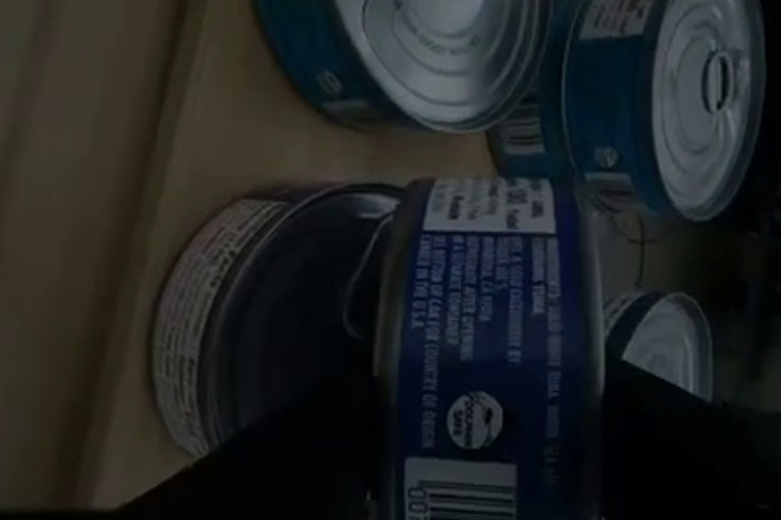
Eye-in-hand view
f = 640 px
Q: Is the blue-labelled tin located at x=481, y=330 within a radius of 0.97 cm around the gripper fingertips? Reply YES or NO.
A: NO
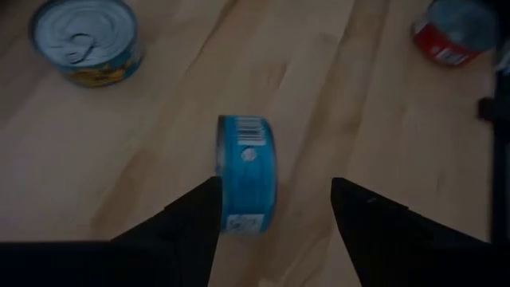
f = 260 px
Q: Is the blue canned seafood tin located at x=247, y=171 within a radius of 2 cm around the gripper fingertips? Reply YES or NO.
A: NO
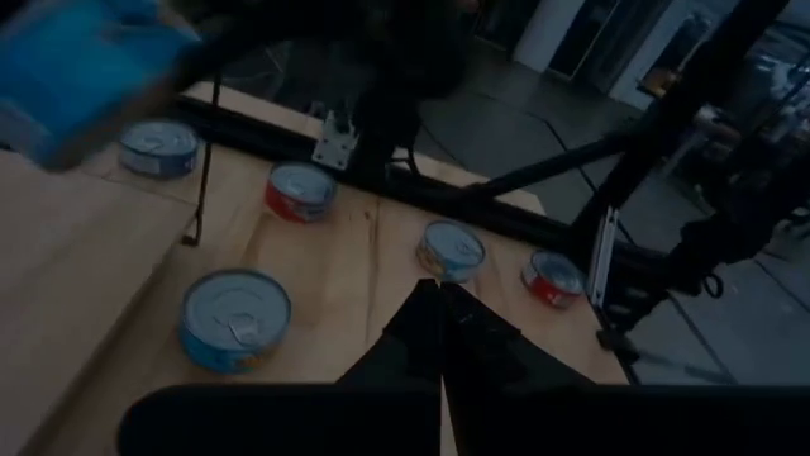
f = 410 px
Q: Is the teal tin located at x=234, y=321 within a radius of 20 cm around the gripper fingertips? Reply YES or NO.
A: NO
